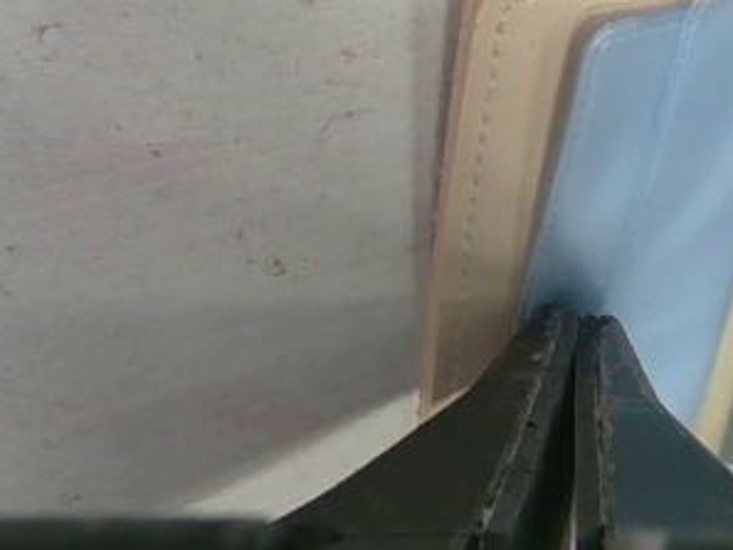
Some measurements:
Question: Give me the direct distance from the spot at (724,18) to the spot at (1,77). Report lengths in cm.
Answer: 8.1

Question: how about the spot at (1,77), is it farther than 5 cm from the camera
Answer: yes

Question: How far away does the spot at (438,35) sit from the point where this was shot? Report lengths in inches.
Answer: 4.7

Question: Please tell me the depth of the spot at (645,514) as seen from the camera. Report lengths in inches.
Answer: 3.0

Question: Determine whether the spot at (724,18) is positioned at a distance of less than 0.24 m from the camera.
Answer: yes

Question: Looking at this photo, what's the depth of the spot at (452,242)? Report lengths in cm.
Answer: 13.4

